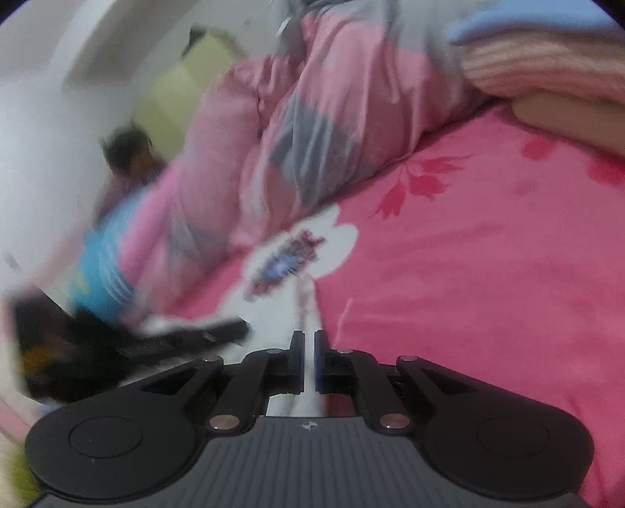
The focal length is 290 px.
what's the real distance the point at x=459, y=356 to the point at x=526, y=305
(A) 2.3 centimeters
(B) 4.2 centimeters
(B) 4.2 centimeters
Check if the point at x=350, y=109 is closer to camera than the point at x=104, y=444.
(A) Yes
(B) No
(B) No
Pick the nearer of the point at x=526, y=305 and the point at x=459, y=149.
(A) the point at x=526, y=305
(B) the point at x=459, y=149
(A) the point at x=526, y=305
